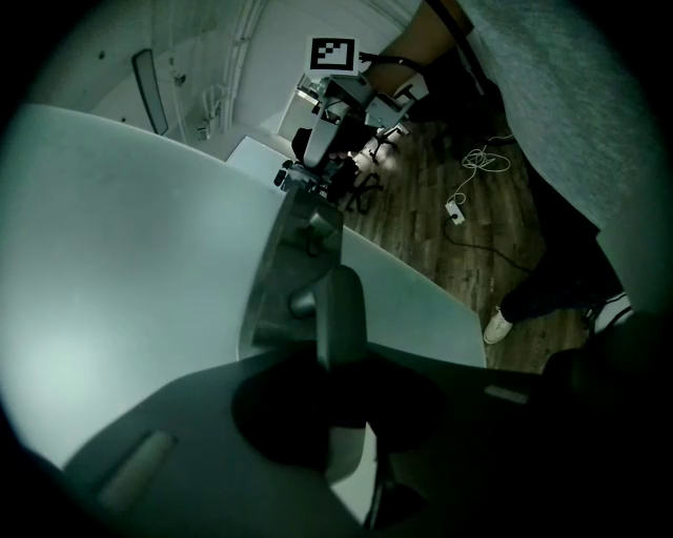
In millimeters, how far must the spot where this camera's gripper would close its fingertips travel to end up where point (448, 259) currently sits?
1120

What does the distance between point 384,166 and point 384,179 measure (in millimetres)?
272

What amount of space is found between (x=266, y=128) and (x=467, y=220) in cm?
414.7

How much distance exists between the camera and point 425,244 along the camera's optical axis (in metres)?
1.119

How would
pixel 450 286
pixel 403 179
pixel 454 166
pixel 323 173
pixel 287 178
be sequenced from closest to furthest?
pixel 450 286, pixel 454 166, pixel 403 179, pixel 323 173, pixel 287 178

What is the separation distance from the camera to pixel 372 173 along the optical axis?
2.012m

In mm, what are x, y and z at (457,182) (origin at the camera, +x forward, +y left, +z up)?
(999, -976, 675)

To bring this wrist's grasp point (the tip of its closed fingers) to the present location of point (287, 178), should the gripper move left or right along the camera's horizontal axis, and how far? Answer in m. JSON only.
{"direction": "left", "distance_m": 0.911}

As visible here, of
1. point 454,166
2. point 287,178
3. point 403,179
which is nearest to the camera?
point 454,166

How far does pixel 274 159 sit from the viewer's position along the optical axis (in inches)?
116.43

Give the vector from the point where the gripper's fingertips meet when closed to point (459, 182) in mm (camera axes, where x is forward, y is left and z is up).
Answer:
(881, -972, 725)

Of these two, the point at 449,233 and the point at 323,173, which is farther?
the point at 323,173

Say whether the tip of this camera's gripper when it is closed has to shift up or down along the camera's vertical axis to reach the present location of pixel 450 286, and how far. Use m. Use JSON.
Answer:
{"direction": "down", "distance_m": 0.075}

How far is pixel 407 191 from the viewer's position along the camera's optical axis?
1.435 m

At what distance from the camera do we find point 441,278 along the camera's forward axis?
940 mm

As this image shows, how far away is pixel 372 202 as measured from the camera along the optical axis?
1.863 meters

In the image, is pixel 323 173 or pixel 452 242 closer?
pixel 452 242

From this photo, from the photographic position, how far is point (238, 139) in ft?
8.320

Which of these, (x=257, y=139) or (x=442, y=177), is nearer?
(x=442, y=177)

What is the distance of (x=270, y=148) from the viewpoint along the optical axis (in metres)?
2.903

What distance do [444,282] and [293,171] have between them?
279.7cm

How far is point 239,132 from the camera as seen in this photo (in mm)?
2532

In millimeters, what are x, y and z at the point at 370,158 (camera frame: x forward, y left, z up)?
(2289, -568, 1786)

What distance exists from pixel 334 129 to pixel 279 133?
4.133 meters

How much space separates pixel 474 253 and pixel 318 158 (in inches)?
41.98

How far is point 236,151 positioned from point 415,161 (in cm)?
334.9

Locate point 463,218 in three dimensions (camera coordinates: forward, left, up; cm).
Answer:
(90.3, -88.0, 33.5)
